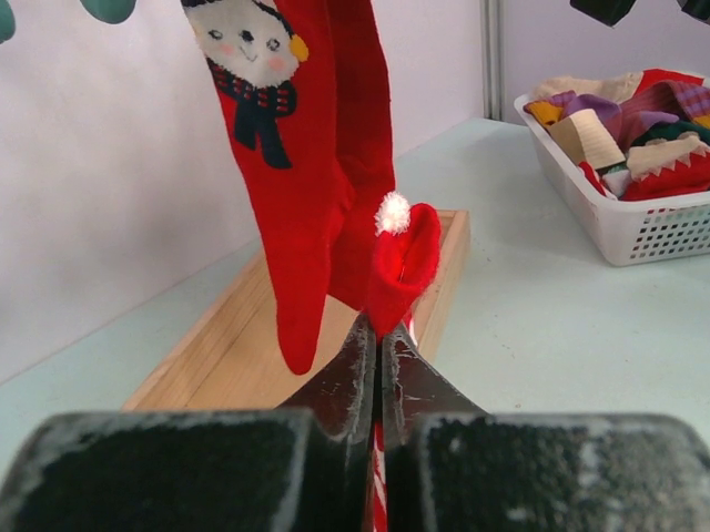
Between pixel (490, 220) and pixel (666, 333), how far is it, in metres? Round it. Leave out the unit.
0.27
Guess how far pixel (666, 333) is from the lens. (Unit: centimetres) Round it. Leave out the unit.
43
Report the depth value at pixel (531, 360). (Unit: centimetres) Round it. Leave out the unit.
44
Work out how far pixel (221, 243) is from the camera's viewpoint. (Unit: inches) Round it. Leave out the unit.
27
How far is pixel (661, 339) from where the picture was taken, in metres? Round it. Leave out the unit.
0.43
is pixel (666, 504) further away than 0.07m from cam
no
